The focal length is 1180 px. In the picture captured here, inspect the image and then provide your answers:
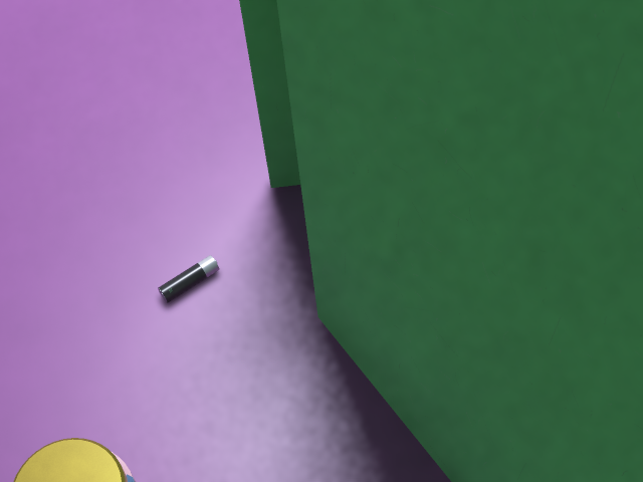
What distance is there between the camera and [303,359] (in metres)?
0.913

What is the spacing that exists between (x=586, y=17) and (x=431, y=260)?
0.267m

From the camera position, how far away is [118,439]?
88.7cm

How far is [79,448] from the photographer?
744 mm

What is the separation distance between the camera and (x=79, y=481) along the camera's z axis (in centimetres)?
73.2

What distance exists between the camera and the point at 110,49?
3.584 feet

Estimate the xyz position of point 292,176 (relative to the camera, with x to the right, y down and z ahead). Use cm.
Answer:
(-2.4, -5.4, 98.5)

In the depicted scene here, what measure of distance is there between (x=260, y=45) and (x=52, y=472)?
1.076ft

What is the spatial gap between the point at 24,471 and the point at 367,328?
248 mm

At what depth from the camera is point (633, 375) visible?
0.504m

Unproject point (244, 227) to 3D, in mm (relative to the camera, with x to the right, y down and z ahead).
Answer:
(-64, -11, 980)

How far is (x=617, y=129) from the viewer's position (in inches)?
16.14

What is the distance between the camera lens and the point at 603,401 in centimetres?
54.6

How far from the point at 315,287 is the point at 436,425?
0.146 m

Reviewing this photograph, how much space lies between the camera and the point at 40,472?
737 mm

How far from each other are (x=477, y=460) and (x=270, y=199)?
32.1cm

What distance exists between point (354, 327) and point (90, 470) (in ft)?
0.723

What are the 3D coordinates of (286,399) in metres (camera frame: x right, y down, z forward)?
(-0.026, 0.120, 0.896)
